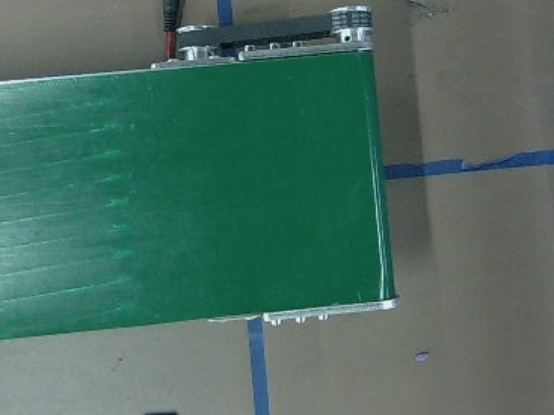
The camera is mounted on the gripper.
So how far away from us is the spot at (542, 341) in this picture in centimeters?
=> 48.4
Estimate the camera's range to the spot at (326, 24). Measure in centimeters.
=> 40.8
How much distance separates the camera from the spot at (30, 234) in centimeters?
=> 41.7
Next, the distance between the spot at (507, 184) and the spot at (337, 364). Measure in centimeters.
=> 17.2
Depth to the spot at (255, 27), please. Measure in centimeters.
=> 41.9
what depth is the spot at (527, 24) at
Measure in centimeters.
=> 46.7
I need to know: is the spot at (337, 364) over 30 cm from the camera?
=> Yes
